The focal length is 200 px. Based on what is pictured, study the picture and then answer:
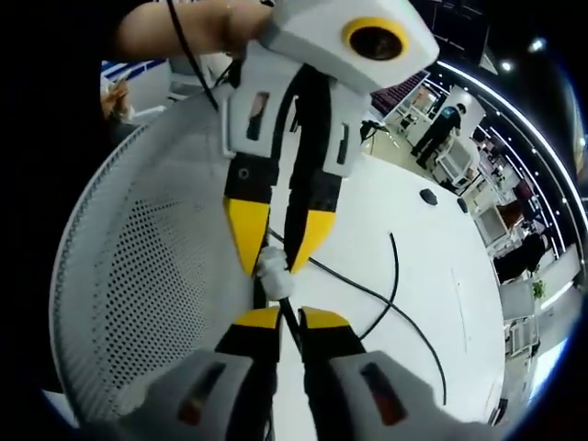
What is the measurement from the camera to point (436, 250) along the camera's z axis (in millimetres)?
473

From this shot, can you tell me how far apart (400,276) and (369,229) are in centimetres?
13.1

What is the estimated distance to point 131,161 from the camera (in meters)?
0.092

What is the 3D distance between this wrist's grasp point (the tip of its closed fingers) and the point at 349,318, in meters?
0.214

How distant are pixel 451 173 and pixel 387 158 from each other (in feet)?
3.256

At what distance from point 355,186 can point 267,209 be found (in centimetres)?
45.2

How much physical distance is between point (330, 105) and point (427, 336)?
1.567 ft

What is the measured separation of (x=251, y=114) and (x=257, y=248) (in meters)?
0.068

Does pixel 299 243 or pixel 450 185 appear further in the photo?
pixel 450 185

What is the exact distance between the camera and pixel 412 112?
10.702ft

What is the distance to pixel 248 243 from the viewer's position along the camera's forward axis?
0.316 feet

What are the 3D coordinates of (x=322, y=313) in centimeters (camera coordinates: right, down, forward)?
(1.6, 5.2, 10.1)

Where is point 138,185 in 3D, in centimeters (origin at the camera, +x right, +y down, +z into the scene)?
(-11.0, -2.7, 10.3)

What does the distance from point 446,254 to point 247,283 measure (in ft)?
1.995

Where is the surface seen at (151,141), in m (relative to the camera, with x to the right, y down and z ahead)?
(-0.107, -0.062, 0.108)

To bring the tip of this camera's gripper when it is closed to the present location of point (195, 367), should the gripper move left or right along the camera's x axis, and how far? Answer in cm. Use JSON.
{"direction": "left", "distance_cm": 3.7}

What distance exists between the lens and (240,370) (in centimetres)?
4.8

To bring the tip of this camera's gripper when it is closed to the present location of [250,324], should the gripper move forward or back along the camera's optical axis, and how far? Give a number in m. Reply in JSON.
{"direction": "back", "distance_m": 0.040}

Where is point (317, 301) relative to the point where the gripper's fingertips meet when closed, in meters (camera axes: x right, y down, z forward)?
(0.035, 0.066, 0.169)

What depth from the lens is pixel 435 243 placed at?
0.491m

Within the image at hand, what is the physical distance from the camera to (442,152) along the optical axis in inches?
80.90

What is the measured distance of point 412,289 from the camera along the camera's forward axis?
36.2 centimetres

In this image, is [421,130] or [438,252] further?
[421,130]

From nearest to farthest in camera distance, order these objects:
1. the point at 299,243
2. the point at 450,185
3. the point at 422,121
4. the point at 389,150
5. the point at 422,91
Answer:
the point at 299,243
the point at 450,185
the point at 389,150
the point at 422,121
the point at 422,91

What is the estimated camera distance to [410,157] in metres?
2.916

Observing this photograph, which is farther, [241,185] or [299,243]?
[299,243]

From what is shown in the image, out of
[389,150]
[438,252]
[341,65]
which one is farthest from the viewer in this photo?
[389,150]
